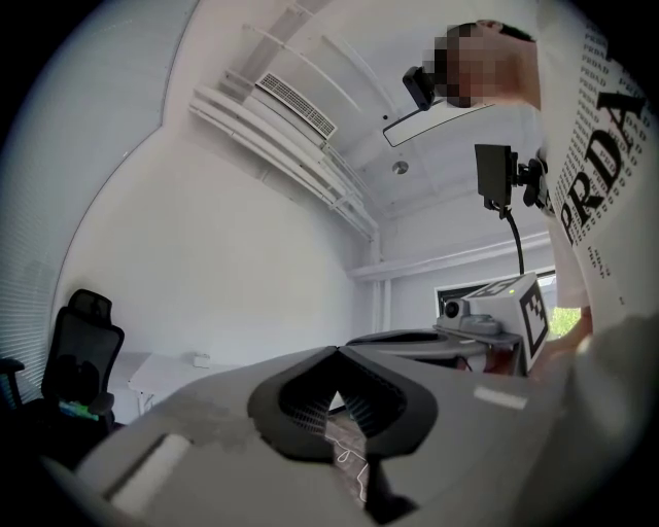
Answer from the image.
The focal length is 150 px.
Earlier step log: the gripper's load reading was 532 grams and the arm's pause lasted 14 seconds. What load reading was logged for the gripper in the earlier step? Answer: The gripper's load reading was 532 grams.
I want to know how far the spot at pixel x=403, y=184 is from the camera. Report lengths in m. Answer: 2.10
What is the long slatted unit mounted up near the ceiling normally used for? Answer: It is normally used to cool or ventilate the room.
The spot at x=199, y=360: more than 0.4 meters from the lens or not? Yes or no? Answer: Yes
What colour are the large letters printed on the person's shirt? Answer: Black
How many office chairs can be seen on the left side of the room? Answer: One
